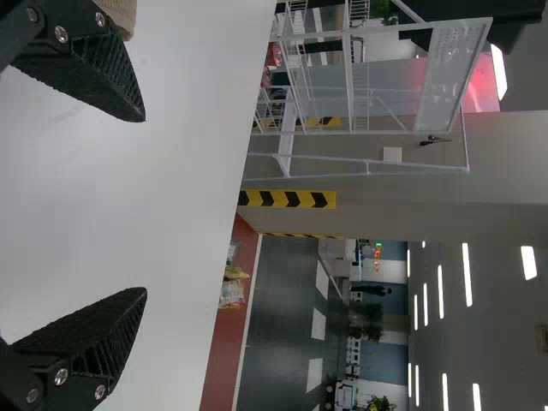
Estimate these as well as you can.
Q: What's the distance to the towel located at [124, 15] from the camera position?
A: It's roughly 254 millimeters from the lens.
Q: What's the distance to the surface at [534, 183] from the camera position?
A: It's roughly 1991 millimeters from the lens.
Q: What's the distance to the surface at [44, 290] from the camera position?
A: It's roughly 265 millimeters from the lens.
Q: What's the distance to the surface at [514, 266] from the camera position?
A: It's roughly 4064 millimeters from the lens.
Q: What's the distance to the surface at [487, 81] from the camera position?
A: It's roughly 2453 millimeters from the lens.
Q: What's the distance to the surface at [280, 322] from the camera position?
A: It's roughly 4201 millimeters from the lens.
